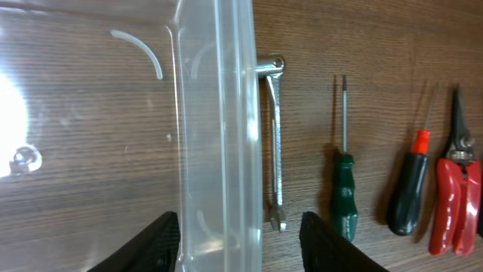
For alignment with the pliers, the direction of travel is right.
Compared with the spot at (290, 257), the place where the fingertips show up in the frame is higher.
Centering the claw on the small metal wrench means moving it 2.0 cm right and 4.2 cm up.
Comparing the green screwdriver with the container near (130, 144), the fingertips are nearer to the container.
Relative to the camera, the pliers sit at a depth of 23.6 cm.
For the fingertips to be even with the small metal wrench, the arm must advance 10.1 cm.
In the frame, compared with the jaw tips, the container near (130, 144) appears higher.
